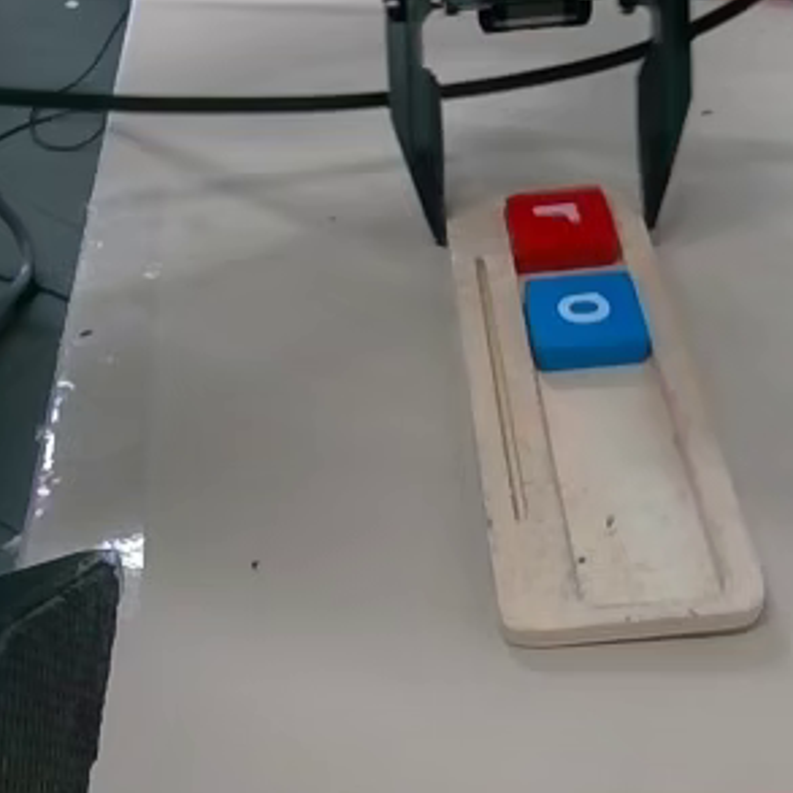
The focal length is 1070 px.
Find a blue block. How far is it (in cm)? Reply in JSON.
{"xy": [583, 315], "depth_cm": 30.0}
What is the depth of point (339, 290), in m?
0.32
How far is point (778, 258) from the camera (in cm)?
33.3
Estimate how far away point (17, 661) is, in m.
0.07
